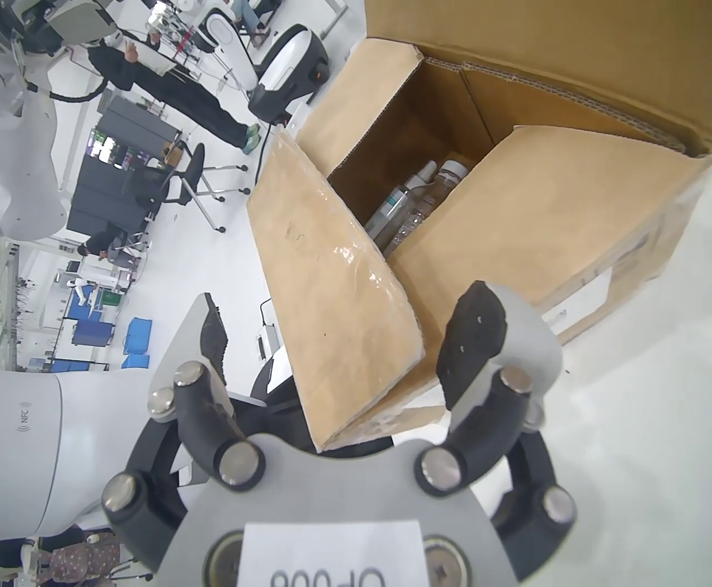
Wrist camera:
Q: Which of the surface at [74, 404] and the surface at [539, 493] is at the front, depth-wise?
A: The surface at [539, 493] is closer.
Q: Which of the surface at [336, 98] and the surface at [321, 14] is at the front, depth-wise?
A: The surface at [336, 98] is closer.
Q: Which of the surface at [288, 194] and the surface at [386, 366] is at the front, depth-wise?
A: The surface at [386, 366] is closer.
